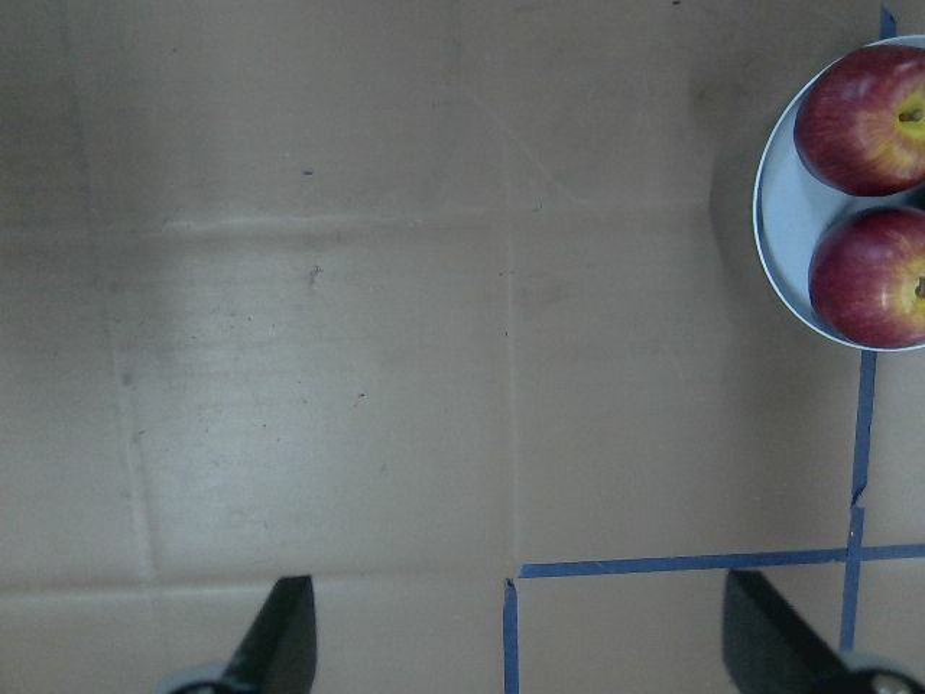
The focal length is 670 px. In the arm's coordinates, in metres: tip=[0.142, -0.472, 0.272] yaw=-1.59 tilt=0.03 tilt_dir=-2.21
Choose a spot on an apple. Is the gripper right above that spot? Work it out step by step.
Apple: at (859, 129)
Where the gripper would land: (479, 389)
Offset right in the image ≈ 0.190 m
Offset up in the image ≈ 0.144 m
Image right, in the arm's axes = (cos(yaw), sin(yaw)) = (cos(-1.59), sin(-1.59)) = (-0.019, -1.000)
Image up, in the arm's axes = (-sin(yaw), cos(yaw)) = (1.000, -0.019)
Move = offset right · image right + offset up · image up = 0.190 · (-0.019, -1.000) + 0.144 · (1.000, -0.019) = (0.140, -0.193) m
Goal = tip + move = (0.142, -0.472) + (0.140, -0.193) = (0.282, -0.665) m
Distance to move = √(0.140² + (-0.193)²) = 0.238 m
Lined up (within 0.02 m)? 0.238 ≥ 0.02, so no
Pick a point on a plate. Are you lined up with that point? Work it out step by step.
Plate: at (795, 208)
Where the gripper would land: (479, 389)
Offset right in the image ≈ 0.192 m
Offset up in the image ≈ 0.110 m
Image right, in the arm's axes = (cos(yaw), sin(yaw)) = (cos(-1.59), sin(-1.59)) = (-0.019, -1.000)
Image up, in the arm's axes = (-sin(yaw), cos(yaw)) = (1.000, -0.019)
Move = offset right · image right + offset up · image up = 0.192 · (-0.019, -1.000) + 0.110 · (1.000, -0.019) = (0.106, -0.194) m
Goal = tip + move = (0.142, -0.472) + (0.106, -0.194) = (0.248, -0.666) m
Distance to move = √(0.106² + (-0.194)²) = 0.221 m
Lined up (within 0.02 m)? 0.221 ≥ 0.02, so no
